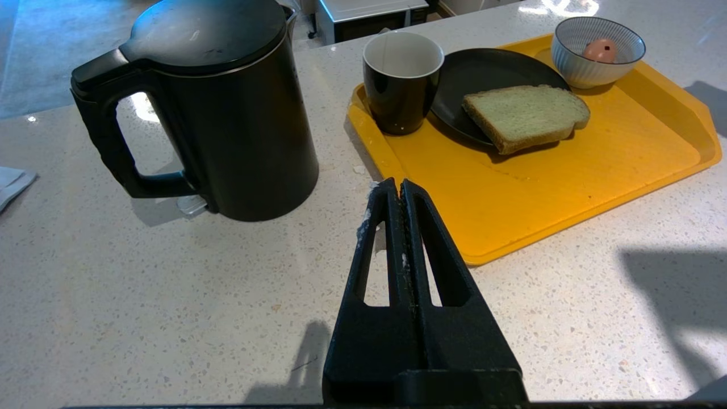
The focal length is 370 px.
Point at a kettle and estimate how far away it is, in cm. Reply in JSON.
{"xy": [227, 108], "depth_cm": 28.3}
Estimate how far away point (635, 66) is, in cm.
52.0
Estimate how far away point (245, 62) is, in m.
0.264
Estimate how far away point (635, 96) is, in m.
0.517
